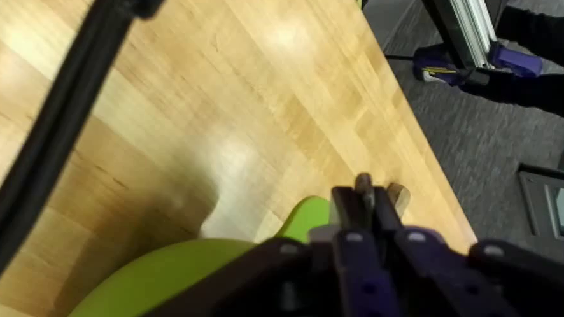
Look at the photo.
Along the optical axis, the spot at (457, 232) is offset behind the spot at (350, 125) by 20.7 centimetres.
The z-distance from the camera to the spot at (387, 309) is 9.1 centimetres.
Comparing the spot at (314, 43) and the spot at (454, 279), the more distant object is the spot at (314, 43).
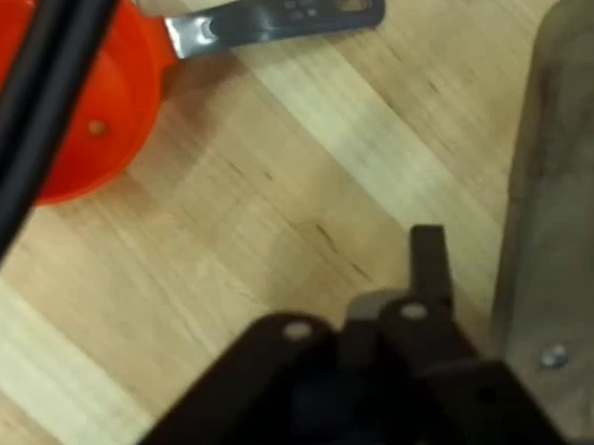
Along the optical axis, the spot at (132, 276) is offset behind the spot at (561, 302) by 11.6 centimetres.
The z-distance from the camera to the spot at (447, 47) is 26.2 centimetres.
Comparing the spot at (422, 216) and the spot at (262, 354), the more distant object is the spot at (422, 216).
